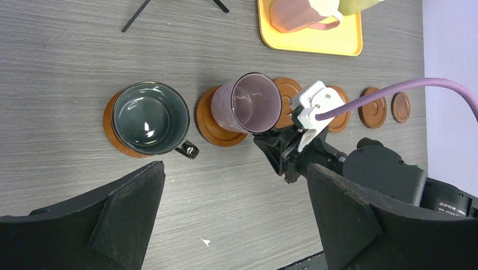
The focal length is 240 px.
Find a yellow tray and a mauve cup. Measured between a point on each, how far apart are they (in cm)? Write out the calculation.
Yellow tray: at (339, 41), depth ≈ 58.5 cm
Mauve cup: at (246, 107), depth ≈ 43.6 cm
Gap in the image plane ≈ 29.0 cm
Depth gap = 58.5 - 43.6 = 14.9 cm
Total distance = √(gap in the image plane² + depth gap²) = √(29.0² + 14.9²) = 32.6 cm
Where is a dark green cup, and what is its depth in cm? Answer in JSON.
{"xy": [151, 118], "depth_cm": 37.0}
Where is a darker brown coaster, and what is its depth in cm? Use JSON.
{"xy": [221, 137], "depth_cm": 43.0}
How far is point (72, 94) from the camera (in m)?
0.333
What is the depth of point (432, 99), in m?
0.791
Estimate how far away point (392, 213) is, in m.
0.068
